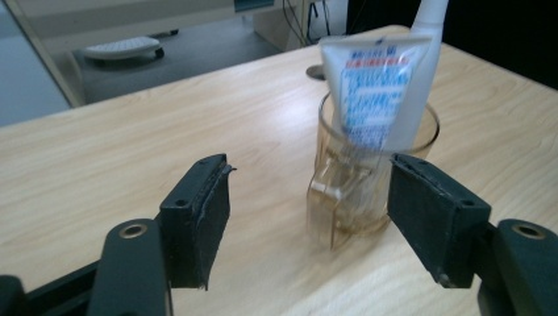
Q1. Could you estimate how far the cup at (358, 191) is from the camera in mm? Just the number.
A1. 185

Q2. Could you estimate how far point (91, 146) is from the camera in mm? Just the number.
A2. 314

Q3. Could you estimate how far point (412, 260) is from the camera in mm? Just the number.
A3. 222

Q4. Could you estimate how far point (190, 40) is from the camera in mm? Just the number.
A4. 1833

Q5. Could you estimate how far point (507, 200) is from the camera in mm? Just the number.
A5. 261

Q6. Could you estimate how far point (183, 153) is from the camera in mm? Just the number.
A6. 307

